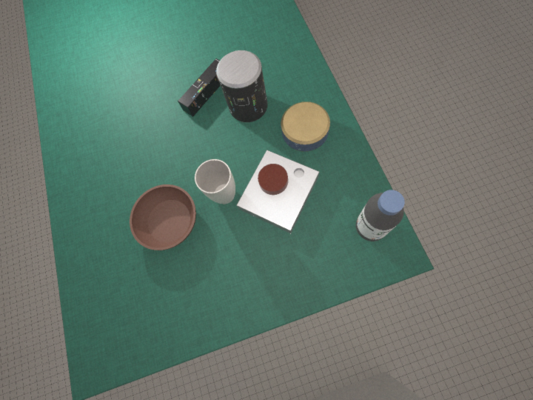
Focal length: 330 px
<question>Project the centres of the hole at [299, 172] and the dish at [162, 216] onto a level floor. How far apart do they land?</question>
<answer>approx. 0.238 m</answer>
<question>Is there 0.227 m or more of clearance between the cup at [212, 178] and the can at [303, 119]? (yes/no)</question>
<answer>no</answer>
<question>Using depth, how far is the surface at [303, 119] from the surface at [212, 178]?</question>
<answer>approx. 0.187 m</answer>
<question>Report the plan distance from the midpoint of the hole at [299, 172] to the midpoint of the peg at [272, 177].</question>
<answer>approx. 0.045 m</answer>
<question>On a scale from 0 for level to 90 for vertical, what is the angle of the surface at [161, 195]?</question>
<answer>approx. 56°</answer>
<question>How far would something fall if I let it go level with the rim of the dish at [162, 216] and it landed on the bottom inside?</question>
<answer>approx. 0.028 m</answer>
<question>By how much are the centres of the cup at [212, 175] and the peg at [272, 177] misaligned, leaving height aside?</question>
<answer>approx. 0.089 m</answer>
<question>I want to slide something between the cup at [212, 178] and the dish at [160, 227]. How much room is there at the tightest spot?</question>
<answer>approx. 0.026 m</answer>
